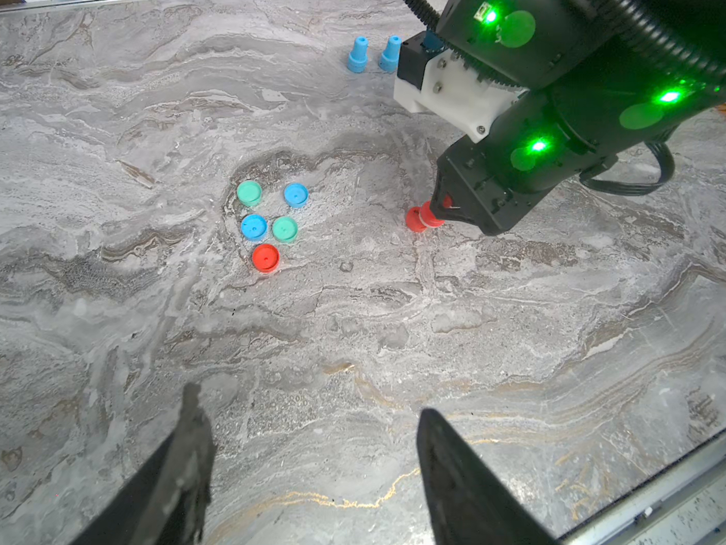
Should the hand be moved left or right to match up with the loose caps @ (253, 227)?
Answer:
left
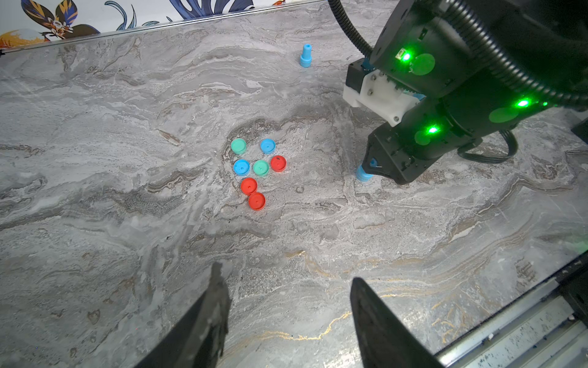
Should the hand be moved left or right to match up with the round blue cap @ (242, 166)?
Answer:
left
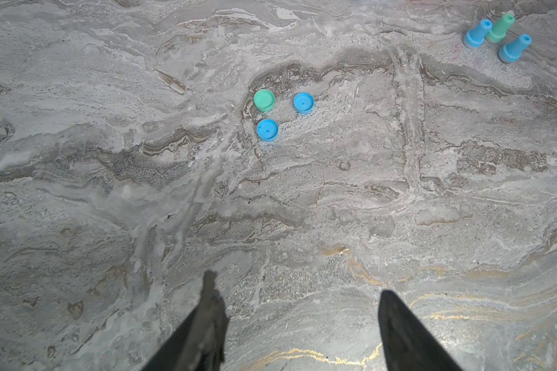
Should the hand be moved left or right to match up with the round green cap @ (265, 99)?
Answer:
left
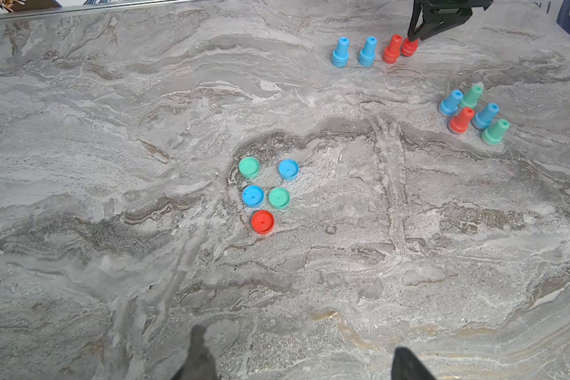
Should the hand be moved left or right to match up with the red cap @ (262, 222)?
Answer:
left
